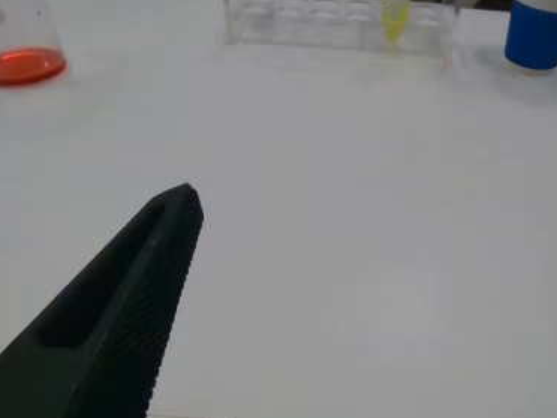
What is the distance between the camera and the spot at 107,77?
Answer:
About 0.480 m.
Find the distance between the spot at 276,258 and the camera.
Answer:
It's about 0.301 m away.
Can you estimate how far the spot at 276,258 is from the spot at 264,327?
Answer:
About 0.051 m, straight-line.
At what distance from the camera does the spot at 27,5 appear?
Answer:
Looks like 0.433 m.
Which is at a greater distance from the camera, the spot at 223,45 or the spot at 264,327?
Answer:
The spot at 223,45, by depth.
